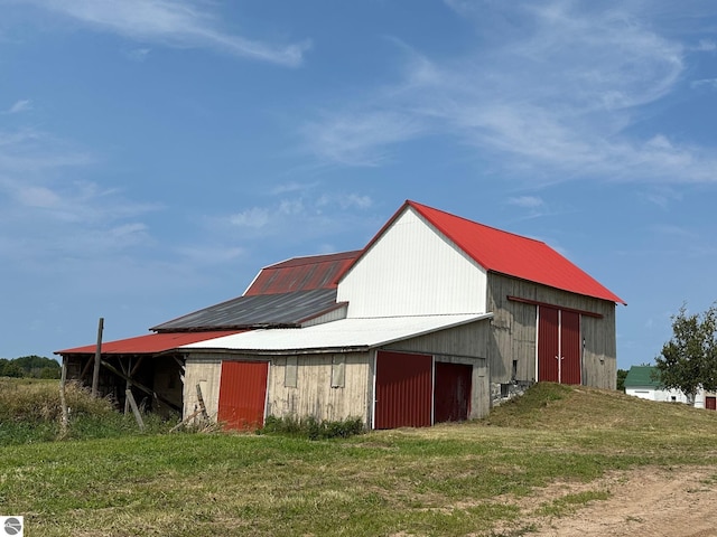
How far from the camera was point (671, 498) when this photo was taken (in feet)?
45.5

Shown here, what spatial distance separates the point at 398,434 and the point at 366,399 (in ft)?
5.68

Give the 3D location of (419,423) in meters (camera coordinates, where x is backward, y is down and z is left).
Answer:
(-27.59, 5.41, -2.13)

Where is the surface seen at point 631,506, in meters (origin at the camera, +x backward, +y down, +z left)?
(-13.05, 3.92, -4.50)

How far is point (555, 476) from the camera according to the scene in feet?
51.2

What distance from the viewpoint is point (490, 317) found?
31.6 m

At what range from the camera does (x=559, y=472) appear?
16.0m

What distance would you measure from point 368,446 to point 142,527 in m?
10.6

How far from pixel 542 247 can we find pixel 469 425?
17186 mm

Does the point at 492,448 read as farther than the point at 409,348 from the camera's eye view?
No

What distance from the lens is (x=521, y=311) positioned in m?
34.0

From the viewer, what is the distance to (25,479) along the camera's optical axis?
14.2m

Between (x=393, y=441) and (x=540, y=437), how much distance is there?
4.64 meters

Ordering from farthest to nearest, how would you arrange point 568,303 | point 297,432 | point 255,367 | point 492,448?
point 568,303
point 255,367
point 297,432
point 492,448

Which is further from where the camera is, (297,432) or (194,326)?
(194,326)

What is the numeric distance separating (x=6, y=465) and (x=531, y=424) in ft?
60.8

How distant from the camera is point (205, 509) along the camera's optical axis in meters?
11.7

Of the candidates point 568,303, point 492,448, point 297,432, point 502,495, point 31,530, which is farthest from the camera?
point 568,303

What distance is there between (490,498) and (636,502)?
2.51 m

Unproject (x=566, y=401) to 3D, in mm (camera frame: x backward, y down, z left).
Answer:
(-31969, 5359, -8389)

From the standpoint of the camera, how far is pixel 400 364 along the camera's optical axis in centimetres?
2684

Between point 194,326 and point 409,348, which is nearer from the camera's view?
point 409,348

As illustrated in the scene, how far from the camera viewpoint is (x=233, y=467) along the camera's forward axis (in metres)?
15.9
